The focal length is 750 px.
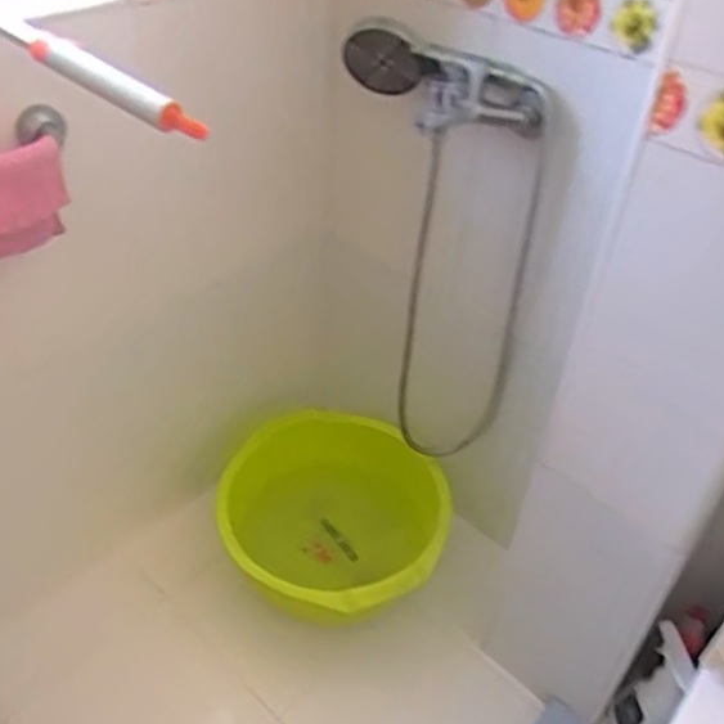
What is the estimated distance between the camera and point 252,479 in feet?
4.97

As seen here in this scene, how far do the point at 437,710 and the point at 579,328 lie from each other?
662 millimetres

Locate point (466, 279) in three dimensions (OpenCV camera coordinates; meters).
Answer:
(0.174, -0.137, 1.245)

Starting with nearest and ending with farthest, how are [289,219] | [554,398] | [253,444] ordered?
[554,398], [289,219], [253,444]

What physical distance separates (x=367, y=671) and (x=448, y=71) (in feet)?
3.19

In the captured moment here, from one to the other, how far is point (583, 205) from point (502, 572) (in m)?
0.75

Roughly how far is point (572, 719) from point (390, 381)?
640 mm

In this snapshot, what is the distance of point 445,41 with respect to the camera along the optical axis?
43.47 inches

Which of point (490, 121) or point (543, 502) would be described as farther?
point (543, 502)

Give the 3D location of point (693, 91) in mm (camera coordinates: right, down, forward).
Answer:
(304, -248, 683)

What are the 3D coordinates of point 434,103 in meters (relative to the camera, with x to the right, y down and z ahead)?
(0.094, -0.338, 0.974)

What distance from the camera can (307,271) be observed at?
142.0 centimetres

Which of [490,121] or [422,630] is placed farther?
[422,630]

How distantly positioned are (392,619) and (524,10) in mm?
1023

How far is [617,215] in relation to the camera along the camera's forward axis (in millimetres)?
926

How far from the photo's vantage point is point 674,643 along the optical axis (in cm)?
105.4

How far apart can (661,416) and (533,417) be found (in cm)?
23.5

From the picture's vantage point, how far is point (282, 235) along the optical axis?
55.59 inches

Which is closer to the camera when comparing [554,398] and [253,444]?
[554,398]

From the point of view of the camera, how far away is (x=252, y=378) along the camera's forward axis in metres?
1.51

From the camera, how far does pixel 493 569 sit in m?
1.44

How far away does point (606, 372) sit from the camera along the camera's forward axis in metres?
1.17

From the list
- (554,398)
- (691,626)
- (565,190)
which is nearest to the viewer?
(565,190)
